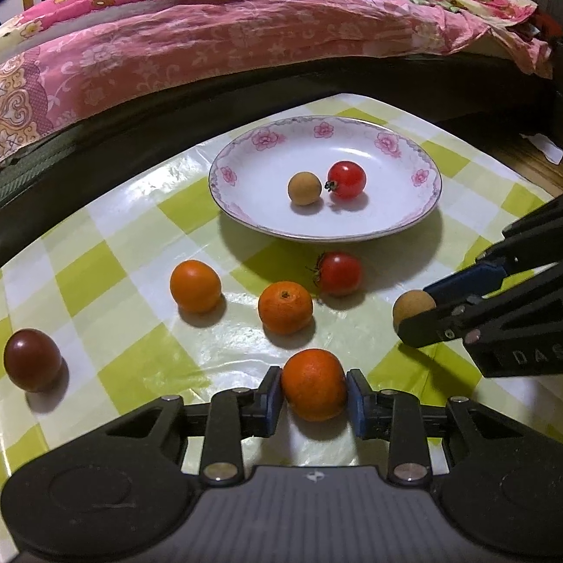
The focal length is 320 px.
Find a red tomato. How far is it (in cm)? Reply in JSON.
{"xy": [345, 179], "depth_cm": 23.2}
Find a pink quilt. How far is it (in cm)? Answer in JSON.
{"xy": [182, 51], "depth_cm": 23.7}
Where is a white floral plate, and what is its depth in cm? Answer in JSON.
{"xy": [268, 217], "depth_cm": 23.4}
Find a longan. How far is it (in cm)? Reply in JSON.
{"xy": [305, 187], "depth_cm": 23.1}
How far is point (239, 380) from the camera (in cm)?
16.8
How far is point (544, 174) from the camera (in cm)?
83.7
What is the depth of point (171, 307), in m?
0.194
